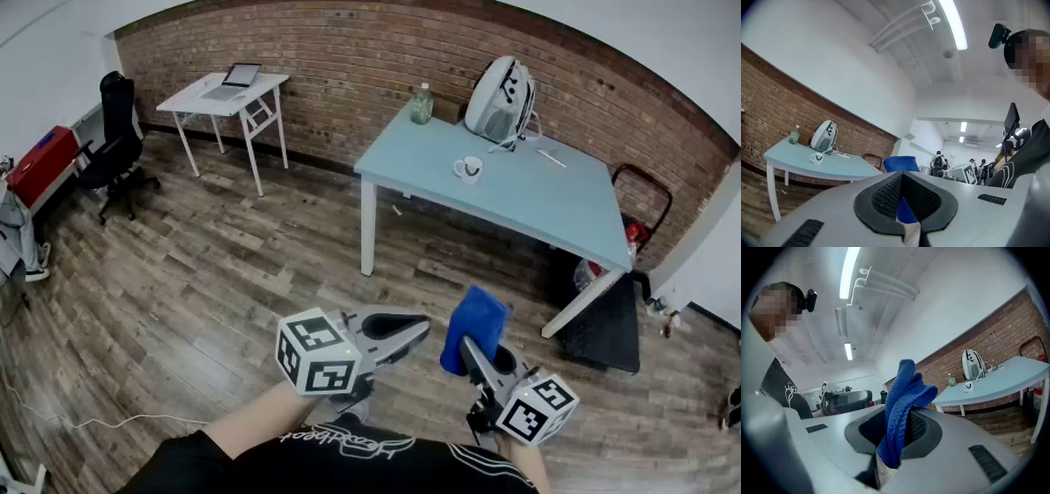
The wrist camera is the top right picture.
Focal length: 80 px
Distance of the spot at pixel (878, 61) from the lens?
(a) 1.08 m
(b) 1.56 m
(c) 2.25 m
b
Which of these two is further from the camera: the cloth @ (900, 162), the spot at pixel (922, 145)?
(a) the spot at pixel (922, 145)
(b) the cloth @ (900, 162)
a
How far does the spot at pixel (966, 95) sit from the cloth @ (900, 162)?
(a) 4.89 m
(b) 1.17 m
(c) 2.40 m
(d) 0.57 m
c
